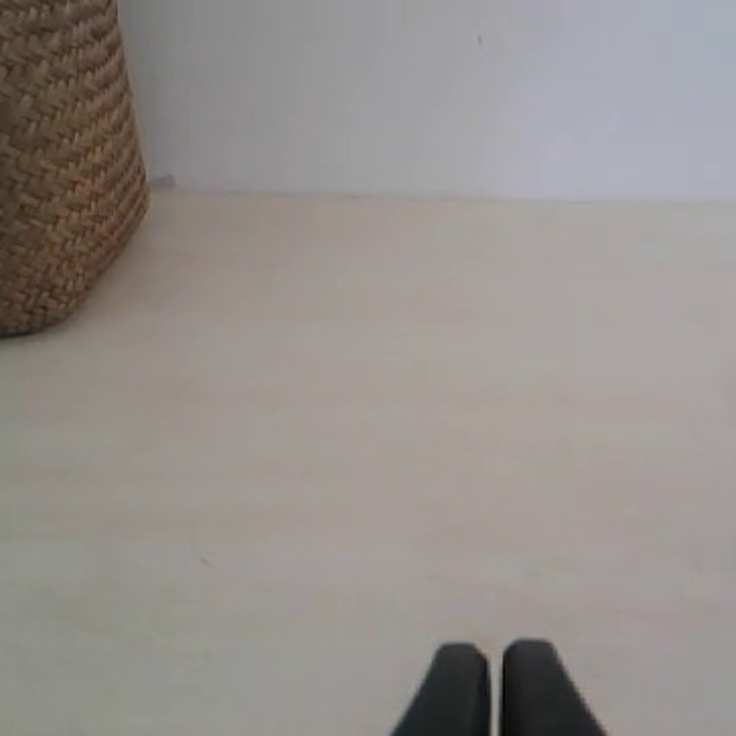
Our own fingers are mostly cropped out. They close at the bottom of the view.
Fingertips: closer than 90 centimetres to the basket at [3, 163]? True or false? True.
